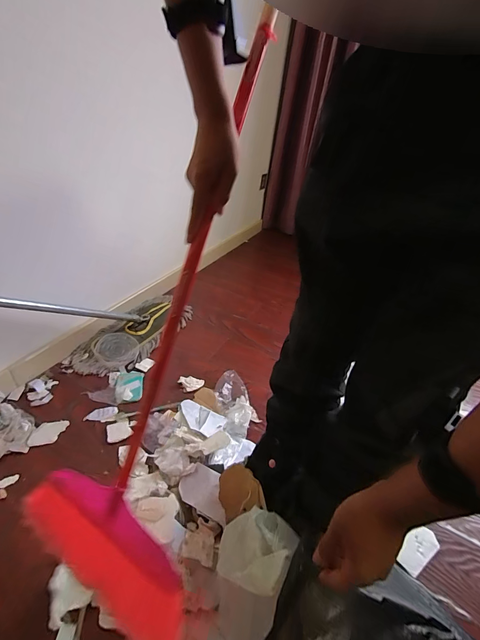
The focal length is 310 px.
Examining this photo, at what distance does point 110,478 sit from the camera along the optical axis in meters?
0.69

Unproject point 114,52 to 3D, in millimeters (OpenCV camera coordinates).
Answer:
(-365, -779, 845)

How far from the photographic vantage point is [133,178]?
1.03 meters

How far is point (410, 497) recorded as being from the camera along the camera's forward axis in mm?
289

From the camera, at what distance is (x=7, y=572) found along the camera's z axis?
557 mm

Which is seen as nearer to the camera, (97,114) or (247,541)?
(247,541)

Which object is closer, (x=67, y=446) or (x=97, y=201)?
(x=67, y=446)

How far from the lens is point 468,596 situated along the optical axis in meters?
0.62

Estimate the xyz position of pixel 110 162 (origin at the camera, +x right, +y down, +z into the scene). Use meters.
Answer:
(-0.424, -0.515, 0.961)

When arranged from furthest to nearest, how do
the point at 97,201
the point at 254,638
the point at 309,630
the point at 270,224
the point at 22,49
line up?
the point at 270,224 > the point at 97,201 > the point at 22,49 > the point at 254,638 > the point at 309,630

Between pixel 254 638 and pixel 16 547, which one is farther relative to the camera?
pixel 16 547

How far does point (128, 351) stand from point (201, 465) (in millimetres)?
457

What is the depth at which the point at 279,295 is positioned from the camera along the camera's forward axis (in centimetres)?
142.5

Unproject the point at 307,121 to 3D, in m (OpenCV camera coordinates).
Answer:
(0.353, -1.061, 1.624)

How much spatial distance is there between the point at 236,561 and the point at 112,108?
1154mm

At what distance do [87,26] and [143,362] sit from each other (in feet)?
3.08

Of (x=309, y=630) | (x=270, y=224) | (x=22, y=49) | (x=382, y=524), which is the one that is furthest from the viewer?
(x=270, y=224)

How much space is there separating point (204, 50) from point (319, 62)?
5.063 ft

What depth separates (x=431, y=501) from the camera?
272 millimetres

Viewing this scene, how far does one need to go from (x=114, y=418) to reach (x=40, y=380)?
26.0cm

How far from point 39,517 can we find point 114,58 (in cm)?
113.8

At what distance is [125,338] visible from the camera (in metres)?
1.00

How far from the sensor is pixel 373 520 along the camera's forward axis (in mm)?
319
